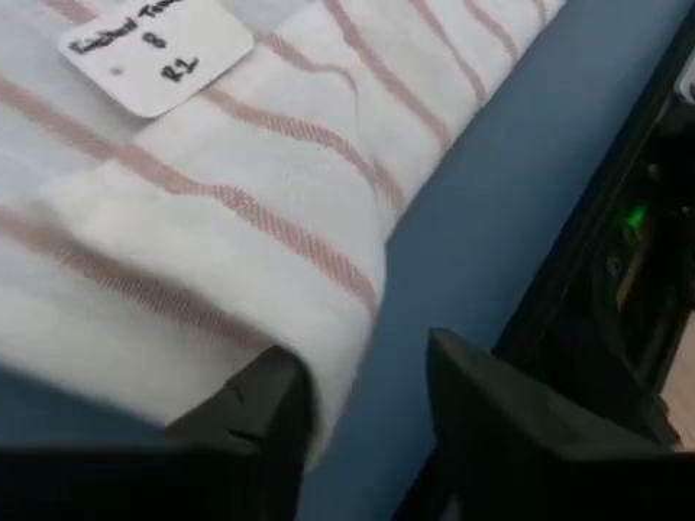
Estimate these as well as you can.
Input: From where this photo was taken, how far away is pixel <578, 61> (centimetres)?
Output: 23.7
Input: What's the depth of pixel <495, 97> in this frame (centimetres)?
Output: 20.6
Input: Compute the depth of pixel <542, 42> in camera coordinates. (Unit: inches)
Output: 8.9
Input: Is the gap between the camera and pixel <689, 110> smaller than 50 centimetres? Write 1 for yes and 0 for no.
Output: 1
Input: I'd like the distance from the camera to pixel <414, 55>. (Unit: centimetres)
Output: 17.6
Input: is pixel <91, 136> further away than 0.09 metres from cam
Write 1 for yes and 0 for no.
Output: 1
